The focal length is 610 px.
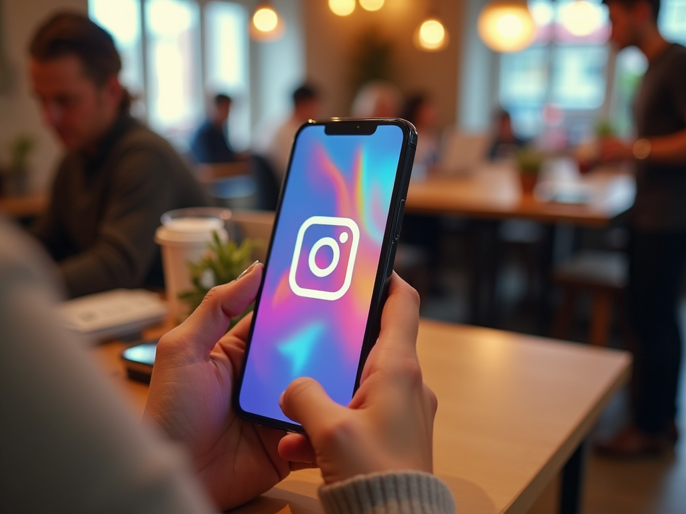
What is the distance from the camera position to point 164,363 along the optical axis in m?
0.58

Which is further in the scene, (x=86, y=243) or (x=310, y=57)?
(x=310, y=57)

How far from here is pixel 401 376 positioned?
478 mm

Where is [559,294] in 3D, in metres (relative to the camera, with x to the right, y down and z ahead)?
(1.47, 0.25, 4.16)

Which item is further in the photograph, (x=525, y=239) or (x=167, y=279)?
(x=525, y=239)

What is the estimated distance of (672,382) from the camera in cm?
218

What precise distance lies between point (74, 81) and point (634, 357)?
2.14 meters

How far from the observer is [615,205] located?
262 centimetres

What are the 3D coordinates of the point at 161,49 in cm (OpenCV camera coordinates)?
(-177, -203, 598)

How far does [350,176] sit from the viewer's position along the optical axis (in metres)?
0.66

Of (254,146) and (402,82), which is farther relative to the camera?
(402,82)

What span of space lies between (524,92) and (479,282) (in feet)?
14.5

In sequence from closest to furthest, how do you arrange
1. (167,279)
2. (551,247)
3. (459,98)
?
1. (167,279)
2. (551,247)
3. (459,98)

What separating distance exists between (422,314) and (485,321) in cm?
61

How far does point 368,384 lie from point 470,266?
2.92m

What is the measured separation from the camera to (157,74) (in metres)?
5.97

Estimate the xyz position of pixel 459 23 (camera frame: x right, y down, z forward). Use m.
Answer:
(1.27, -2.55, 6.68)

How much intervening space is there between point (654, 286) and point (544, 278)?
1561 millimetres

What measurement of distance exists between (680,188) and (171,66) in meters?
5.24

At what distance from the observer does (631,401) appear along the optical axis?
2.49 meters

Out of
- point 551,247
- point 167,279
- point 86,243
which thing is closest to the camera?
point 167,279

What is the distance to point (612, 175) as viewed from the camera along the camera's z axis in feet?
12.9

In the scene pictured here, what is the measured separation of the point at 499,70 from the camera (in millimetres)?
7164
